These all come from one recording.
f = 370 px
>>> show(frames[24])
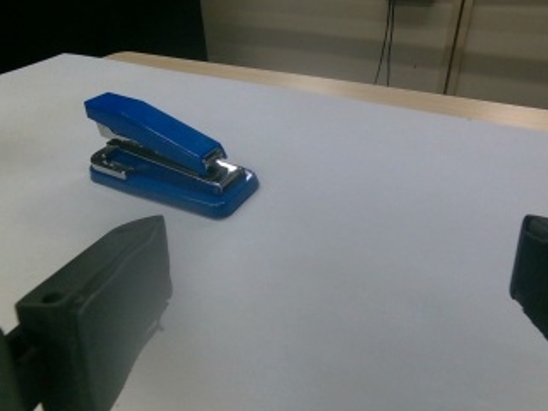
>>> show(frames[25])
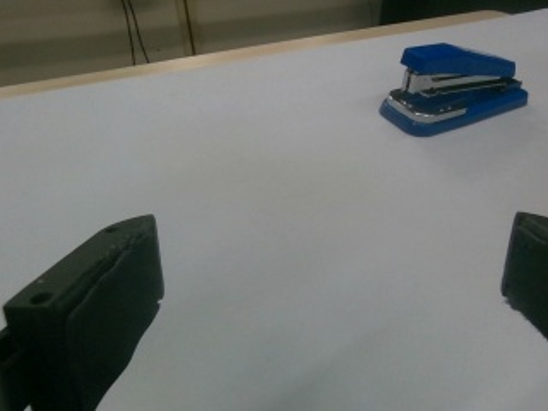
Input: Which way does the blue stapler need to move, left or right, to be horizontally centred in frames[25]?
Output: left
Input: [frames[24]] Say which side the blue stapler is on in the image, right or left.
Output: left
